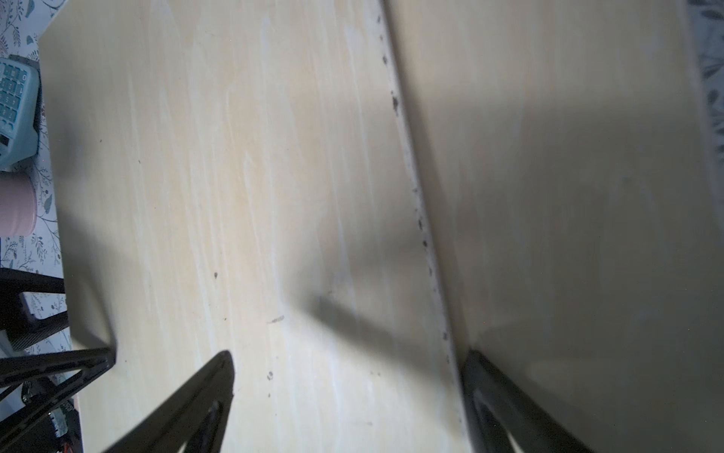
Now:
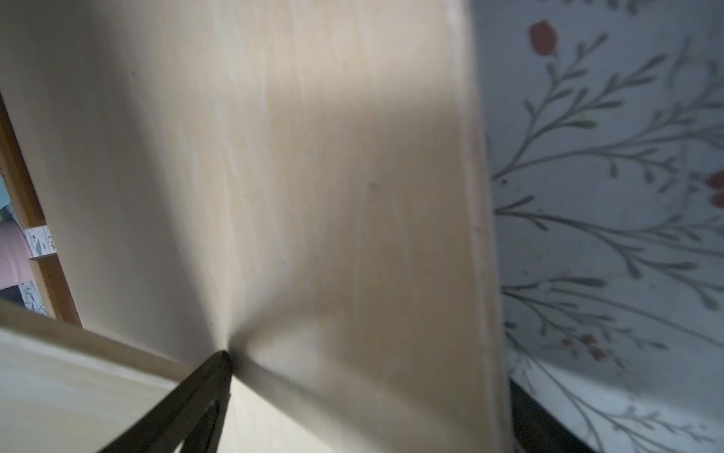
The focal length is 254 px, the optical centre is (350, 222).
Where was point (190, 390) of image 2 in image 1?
on the gripper
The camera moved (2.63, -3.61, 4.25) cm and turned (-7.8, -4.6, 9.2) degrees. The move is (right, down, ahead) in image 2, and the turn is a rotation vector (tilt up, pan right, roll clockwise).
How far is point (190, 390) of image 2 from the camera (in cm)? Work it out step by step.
Same point in image 1: it moves with the camera, so can't triangulate
Depth by eye ≈ 7.1 cm
